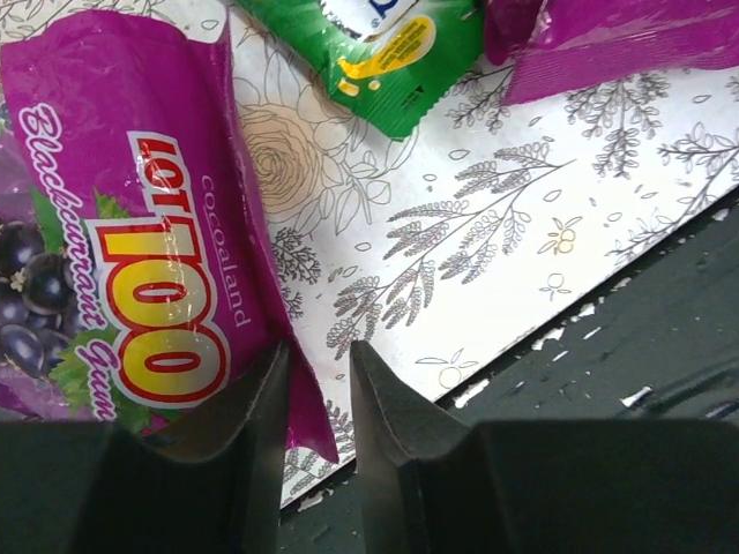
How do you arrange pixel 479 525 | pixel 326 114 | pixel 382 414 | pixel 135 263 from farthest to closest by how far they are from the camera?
pixel 326 114, pixel 135 263, pixel 382 414, pixel 479 525

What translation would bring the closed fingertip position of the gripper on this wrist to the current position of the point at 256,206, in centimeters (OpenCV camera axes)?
(-2.2, -4.3, 0.8)

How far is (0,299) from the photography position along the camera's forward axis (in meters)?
0.121

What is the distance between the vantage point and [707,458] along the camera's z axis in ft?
0.111

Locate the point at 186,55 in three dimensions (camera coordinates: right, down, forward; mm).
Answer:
(-50, -61, 133)

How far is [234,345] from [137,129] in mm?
59

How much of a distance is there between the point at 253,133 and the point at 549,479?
0.553ft

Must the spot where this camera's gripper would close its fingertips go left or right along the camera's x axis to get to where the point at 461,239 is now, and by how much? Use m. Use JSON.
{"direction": "right", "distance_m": 0.047}

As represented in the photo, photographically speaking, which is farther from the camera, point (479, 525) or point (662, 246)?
point (662, 246)

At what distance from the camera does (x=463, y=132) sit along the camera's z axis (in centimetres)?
18.1

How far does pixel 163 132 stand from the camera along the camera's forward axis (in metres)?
0.120

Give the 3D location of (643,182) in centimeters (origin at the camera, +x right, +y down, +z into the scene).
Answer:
(9.8, -3.4, 18.5)

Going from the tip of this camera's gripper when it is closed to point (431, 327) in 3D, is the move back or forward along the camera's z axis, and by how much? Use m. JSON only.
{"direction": "forward", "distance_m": 0.036}

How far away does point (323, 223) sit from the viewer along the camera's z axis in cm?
18.1

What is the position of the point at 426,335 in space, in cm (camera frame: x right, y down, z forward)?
(2.1, 2.1, 18.5)

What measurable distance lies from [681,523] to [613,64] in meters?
0.158

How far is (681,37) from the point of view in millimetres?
150

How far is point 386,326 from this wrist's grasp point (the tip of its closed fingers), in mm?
41

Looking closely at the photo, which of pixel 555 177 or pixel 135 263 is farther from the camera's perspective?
pixel 555 177

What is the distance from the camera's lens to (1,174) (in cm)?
11.8

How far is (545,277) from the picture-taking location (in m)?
0.185

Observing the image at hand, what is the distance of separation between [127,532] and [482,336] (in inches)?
6.31

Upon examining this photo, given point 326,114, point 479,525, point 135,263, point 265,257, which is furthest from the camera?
point 326,114

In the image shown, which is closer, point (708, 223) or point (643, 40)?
point (643, 40)

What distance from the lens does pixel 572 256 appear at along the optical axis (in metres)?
0.185

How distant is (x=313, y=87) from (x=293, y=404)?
0.111 meters

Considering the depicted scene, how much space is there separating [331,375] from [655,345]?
0.118 meters
